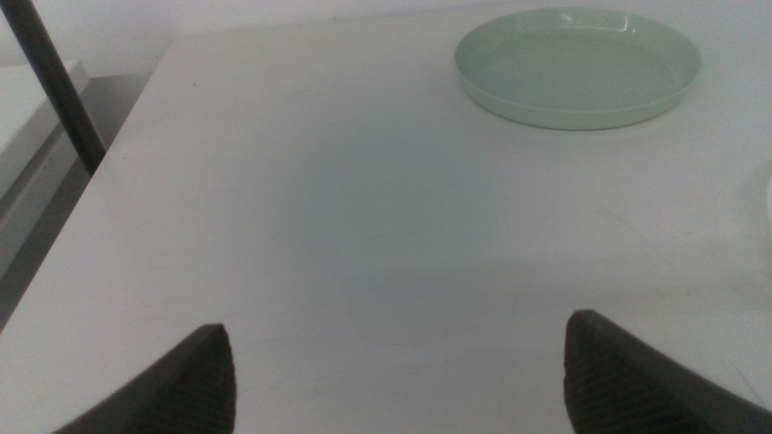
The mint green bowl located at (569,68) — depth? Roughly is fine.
45 cm.
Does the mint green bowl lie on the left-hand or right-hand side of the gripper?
Should be right.
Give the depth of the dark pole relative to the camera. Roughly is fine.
About 41 cm from the camera.
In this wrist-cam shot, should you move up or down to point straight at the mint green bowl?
Move up in the image.
